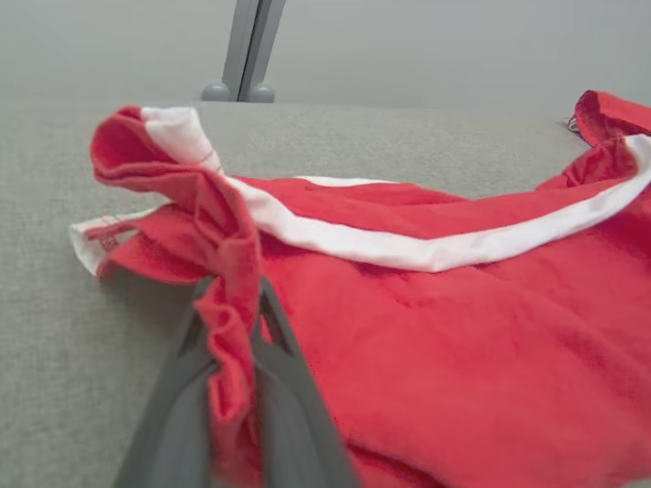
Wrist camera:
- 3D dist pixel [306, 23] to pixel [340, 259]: 21 inches
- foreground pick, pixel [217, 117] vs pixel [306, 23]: Pixel [217, 117]
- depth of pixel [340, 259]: 6 inches
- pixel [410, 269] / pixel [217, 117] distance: 7 inches
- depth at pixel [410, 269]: 7 inches
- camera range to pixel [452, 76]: 30 inches
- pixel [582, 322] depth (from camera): 7 inches
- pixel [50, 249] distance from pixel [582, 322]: 8 inches
